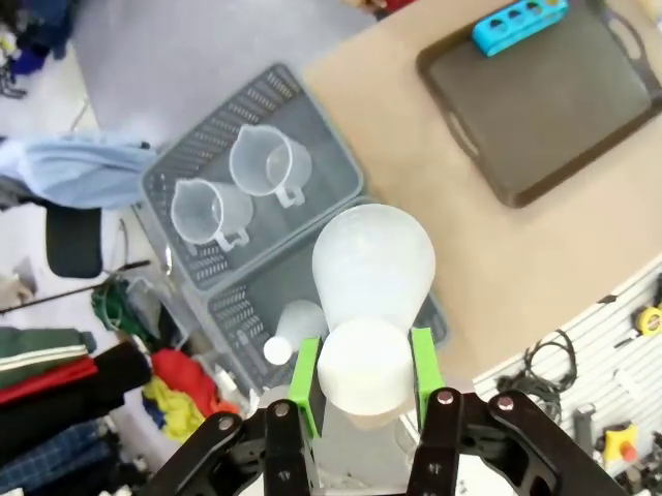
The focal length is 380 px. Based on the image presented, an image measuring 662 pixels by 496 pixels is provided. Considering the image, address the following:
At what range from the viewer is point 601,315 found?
644 mm

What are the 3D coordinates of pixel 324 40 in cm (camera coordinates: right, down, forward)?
(-4.1, -93.0, 145.5)

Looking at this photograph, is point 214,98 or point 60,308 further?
point 60,308

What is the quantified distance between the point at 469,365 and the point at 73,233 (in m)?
1.623

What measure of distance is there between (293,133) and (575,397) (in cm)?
80.7

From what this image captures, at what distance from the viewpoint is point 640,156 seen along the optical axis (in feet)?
1.544

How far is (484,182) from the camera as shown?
547 millimetres

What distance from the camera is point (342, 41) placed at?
1.438 meters

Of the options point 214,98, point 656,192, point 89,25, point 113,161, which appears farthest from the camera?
point 89,25

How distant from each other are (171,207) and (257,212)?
0.148m

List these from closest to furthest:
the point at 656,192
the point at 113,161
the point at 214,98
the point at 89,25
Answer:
1. the point at 656,192
2. the point at 113,161
3. the point at 214,98
4. the point at 89,25

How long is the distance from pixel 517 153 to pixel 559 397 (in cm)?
53.3

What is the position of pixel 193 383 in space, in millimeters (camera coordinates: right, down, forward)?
(-633, 589, 1555)

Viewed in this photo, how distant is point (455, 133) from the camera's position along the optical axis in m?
0.515

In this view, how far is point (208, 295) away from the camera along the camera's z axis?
0.539 metres

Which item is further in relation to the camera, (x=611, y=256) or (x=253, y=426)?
(x=611, y=256)

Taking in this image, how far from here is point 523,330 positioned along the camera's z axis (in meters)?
0.563

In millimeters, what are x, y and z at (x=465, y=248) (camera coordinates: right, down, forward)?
(209, -9, 570)

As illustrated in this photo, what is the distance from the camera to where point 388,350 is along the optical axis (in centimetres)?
12.7

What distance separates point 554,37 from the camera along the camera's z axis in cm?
47.4

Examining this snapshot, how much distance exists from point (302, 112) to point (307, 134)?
41 mm

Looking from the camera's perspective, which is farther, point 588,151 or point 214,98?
point 214,98

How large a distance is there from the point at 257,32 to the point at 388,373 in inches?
70.70
